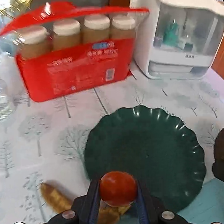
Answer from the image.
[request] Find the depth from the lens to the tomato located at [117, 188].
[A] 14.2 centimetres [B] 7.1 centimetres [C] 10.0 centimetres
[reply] C
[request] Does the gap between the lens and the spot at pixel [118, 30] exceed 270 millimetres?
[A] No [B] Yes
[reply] B
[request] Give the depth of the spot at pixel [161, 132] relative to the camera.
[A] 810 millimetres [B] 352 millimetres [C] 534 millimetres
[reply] B
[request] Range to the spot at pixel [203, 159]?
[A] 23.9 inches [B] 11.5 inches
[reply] B
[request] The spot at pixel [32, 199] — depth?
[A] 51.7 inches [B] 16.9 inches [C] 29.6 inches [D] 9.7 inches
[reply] D
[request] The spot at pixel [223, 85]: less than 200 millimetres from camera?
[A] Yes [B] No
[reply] B
